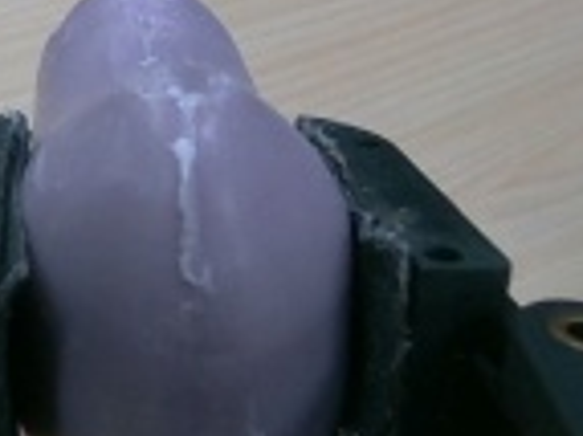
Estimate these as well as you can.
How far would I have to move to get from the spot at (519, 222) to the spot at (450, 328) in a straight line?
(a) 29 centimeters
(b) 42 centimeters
a
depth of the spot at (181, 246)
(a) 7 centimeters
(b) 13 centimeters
a
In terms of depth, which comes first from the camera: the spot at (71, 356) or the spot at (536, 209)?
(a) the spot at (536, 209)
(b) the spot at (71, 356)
b
